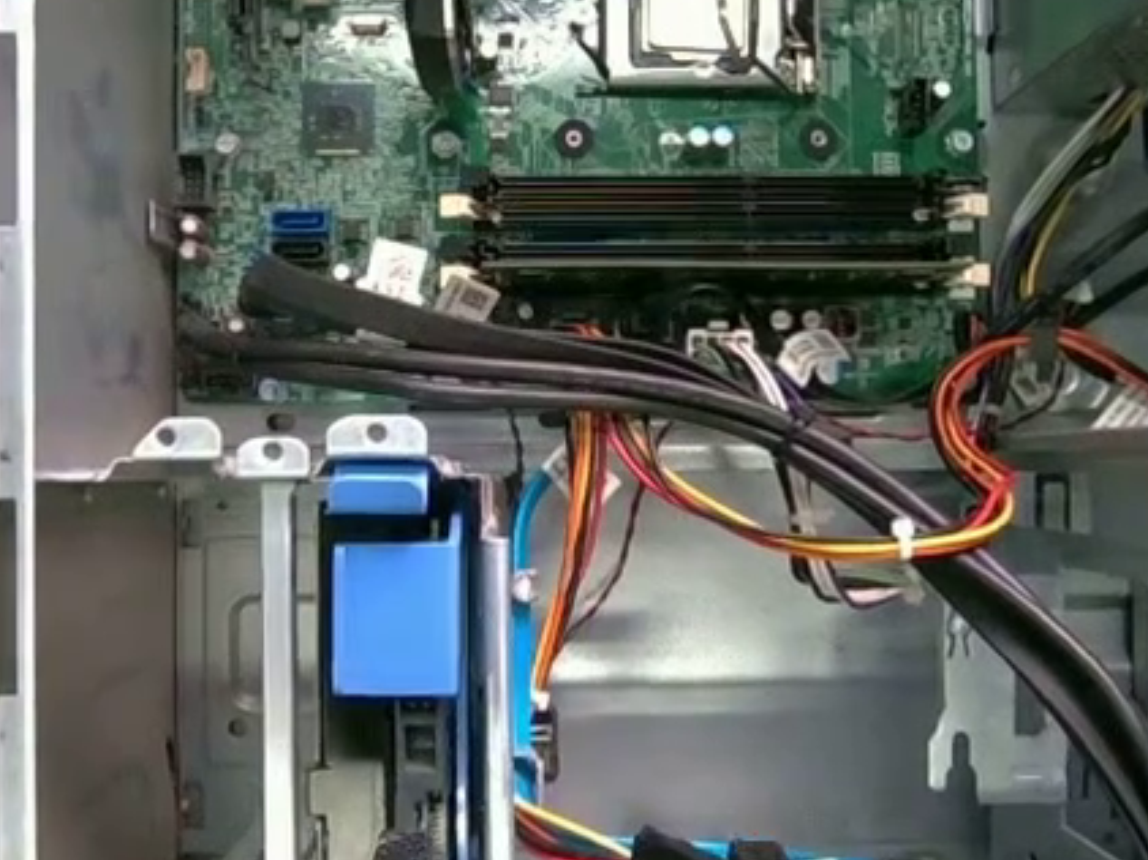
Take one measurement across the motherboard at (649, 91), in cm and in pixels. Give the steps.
Actual span ≈ 24.4 cm
Edges: (180, 91), (977, 91)
Apparent span = 977 - 180 = 797 px
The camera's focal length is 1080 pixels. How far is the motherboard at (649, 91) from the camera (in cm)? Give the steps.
Distance from the camera = focal length · actual span / apparent span = 1080 · 24.4 / 797 = 33.1 cm
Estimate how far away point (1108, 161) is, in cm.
31.3
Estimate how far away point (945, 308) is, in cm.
32.9
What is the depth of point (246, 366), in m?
0.276
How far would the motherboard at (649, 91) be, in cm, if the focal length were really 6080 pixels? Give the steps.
Distance from the camera = focal length · actual span / apparent span = 6080 · 24.4 / 797 = 186.1 cm
